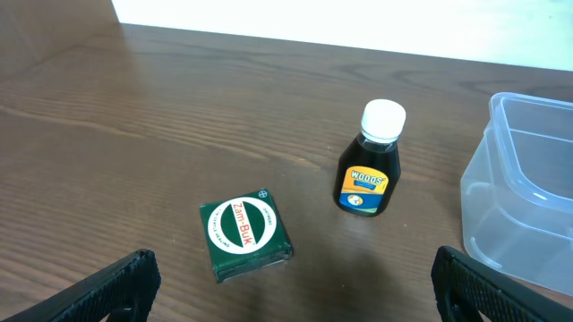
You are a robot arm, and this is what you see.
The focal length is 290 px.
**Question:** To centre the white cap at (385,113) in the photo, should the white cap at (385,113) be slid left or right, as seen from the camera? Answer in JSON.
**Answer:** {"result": "left"}

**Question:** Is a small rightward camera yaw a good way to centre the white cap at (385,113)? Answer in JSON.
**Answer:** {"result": "yes"}

